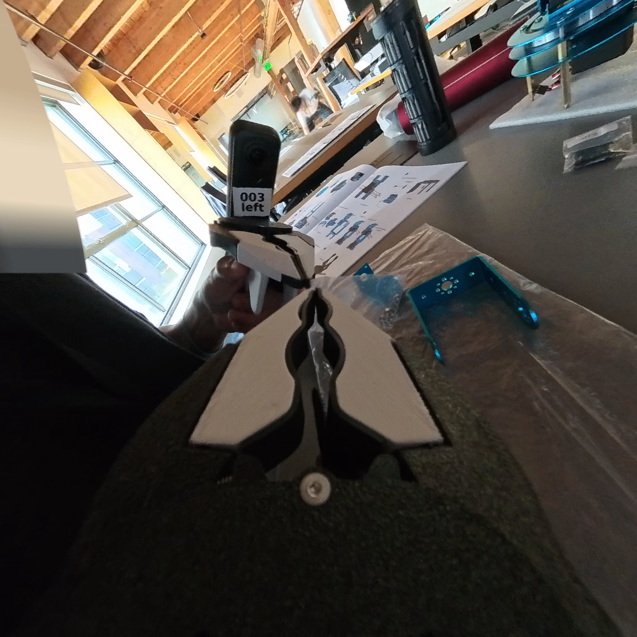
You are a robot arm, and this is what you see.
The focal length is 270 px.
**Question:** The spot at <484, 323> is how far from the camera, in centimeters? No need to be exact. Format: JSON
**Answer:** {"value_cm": 18}

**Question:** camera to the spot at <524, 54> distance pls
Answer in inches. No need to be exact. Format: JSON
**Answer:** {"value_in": 11}

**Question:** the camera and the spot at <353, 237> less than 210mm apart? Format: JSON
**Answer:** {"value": false}

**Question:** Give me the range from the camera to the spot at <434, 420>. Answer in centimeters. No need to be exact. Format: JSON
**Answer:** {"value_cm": 7}

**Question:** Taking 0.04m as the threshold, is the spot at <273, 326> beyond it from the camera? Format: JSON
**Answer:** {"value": true}

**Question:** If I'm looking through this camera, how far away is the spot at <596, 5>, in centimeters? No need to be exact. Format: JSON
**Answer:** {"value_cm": 22}

